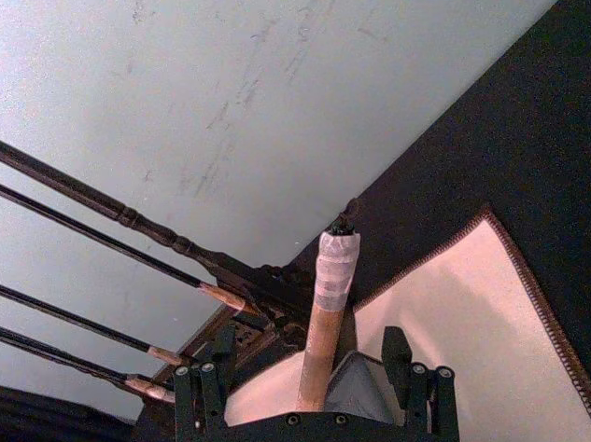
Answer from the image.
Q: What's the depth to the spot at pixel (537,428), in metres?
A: The depth is 0.165 m.
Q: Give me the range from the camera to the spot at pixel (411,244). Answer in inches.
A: About 12.0 in.
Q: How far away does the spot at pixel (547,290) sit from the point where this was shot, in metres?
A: Around 0.191 m.
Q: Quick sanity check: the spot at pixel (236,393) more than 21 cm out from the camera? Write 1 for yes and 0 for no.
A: 1
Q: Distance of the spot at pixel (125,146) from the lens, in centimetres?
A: Its depth is about 41.3 cm.
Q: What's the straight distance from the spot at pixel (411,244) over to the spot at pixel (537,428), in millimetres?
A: They're about 159 mm apart.
